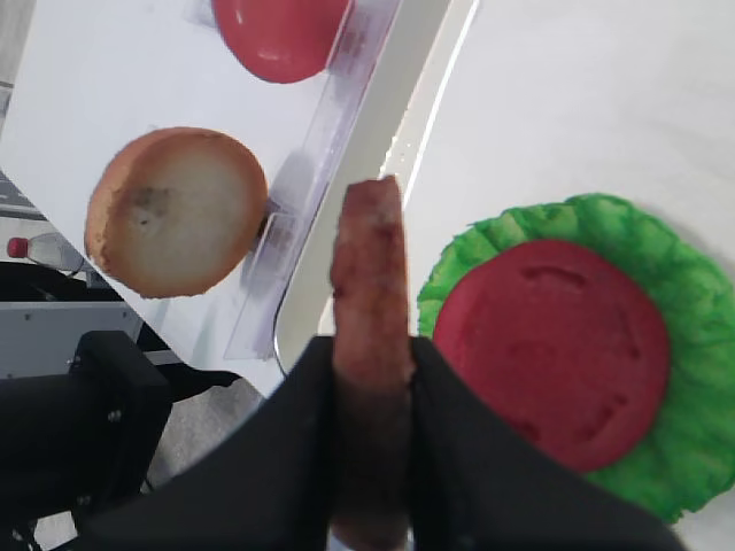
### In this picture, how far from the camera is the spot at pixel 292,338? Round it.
It's about 12 in away.

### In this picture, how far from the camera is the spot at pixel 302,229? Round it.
It's about 13 in away.

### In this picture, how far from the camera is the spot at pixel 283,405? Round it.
It's about 3 in away.

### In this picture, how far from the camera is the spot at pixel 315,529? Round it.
It's about 3 in away.

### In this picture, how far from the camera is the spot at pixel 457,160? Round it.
It's about 11 in away.

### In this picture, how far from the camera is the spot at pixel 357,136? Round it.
It's about 11 in away.

